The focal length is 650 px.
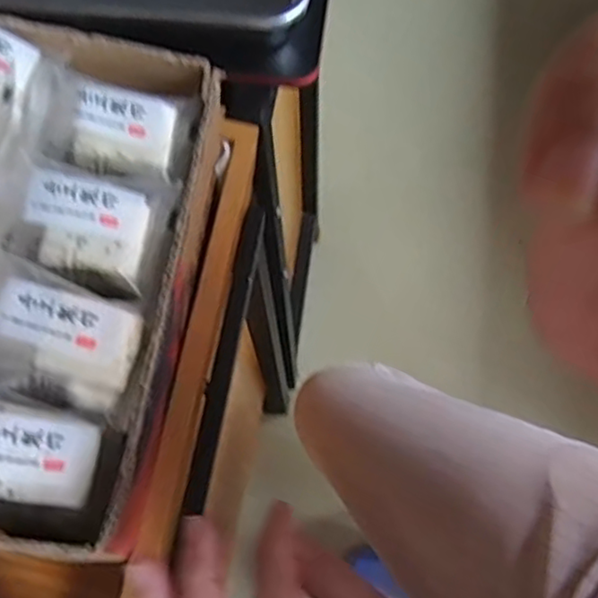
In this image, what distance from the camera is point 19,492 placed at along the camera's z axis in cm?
31.6

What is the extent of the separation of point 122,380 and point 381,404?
0.327 meters

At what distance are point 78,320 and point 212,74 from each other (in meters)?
0.175

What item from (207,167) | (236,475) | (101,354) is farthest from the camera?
(236,475)

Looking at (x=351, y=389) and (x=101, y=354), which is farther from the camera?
(x=351, y=389)

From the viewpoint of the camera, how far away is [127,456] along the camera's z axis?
0.315 metres

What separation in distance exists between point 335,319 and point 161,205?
91.2cm

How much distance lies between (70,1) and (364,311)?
0.737m

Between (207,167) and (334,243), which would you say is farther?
(334,243)

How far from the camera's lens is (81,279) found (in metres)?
0.356

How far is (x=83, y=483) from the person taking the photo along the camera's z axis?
0.326 m

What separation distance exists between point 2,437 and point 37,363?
0.038 meters

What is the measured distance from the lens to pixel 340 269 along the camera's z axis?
126.7 centimetres

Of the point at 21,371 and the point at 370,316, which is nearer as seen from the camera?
the point at 21,371

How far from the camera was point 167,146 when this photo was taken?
38.6 cm

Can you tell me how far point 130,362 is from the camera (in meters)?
0.338

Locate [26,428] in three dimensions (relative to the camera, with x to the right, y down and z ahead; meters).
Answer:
(-0.132, 0.063, 0.321)

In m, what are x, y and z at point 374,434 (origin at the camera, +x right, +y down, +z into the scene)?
(0.069, 0.123, 0.590)

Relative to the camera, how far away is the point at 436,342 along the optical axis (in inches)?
51.07

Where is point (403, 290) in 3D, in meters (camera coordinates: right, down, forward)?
(0.209, -0.016, 1.298)

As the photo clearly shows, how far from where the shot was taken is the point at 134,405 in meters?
0.326

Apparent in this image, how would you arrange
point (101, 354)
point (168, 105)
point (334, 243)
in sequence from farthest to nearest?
point (334, 243) > point (168, 105) > point (101, 354)

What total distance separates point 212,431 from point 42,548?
18.7cm
